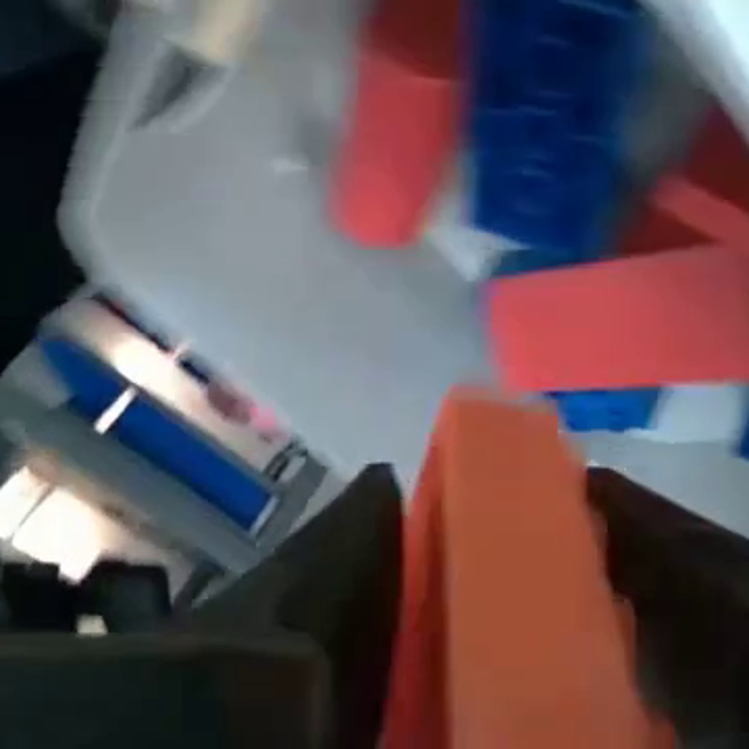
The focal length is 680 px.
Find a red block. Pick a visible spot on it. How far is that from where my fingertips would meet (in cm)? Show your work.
Where the fingertips would meet: at (502, 496), depth ≈ 10.9 cm
Red block: at (643, 321), depth ≈ 16.3 cm
Forward = object depth − fingertip depth = 16.3 − 10.9 = 5.4 cm
Right of the fingertips ≈ 3.9 cm
Down from the fingertips ≈ -3.3 cm
Distance = √(forward² + right² + down²) = √(5.4² + 3.9² + (-3.3)²) = 7.4 cm
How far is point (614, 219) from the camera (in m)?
0.166
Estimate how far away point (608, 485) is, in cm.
10.0
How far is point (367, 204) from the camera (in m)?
0.187
